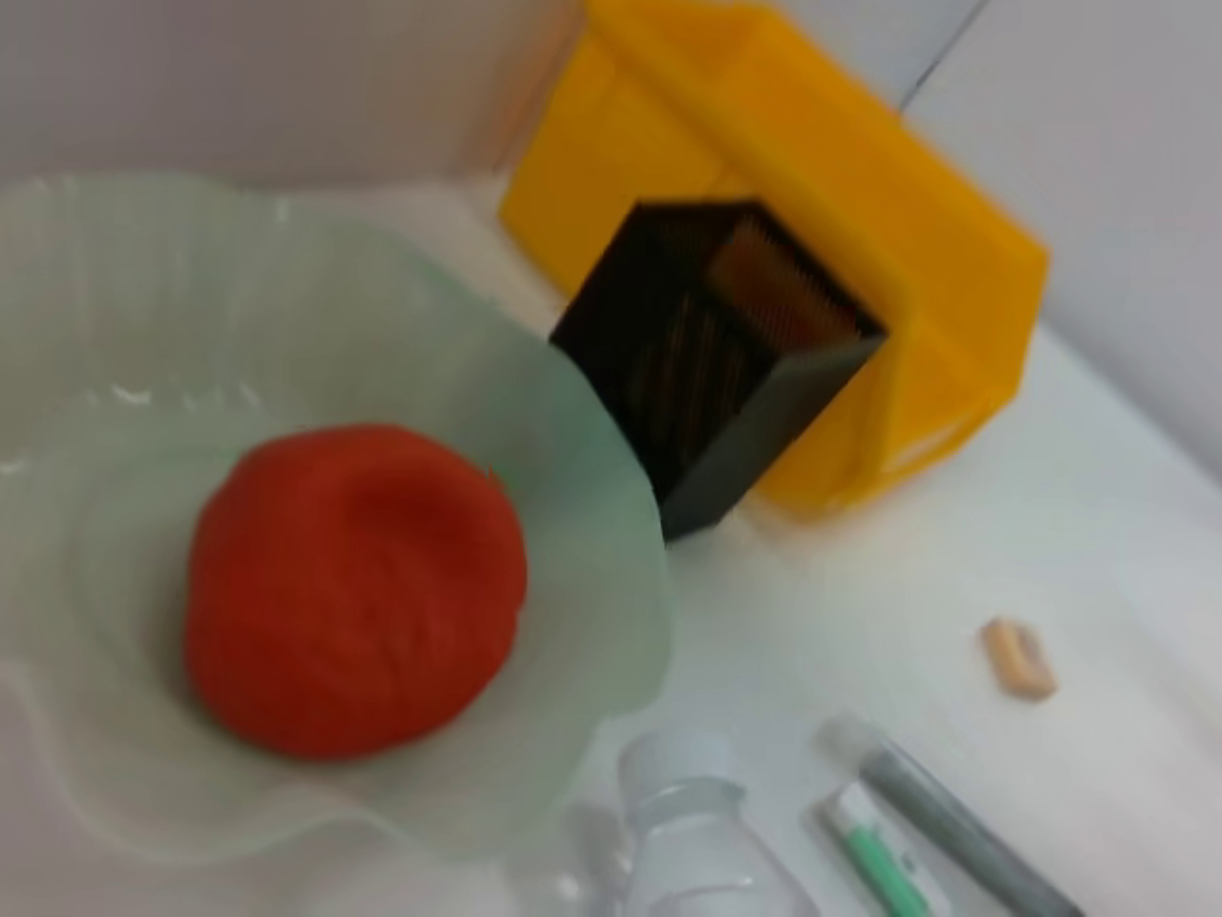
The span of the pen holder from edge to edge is 9.5 cm.
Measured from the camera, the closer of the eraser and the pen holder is the pen holder.
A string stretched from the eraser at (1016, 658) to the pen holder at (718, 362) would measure 22.4 cm.
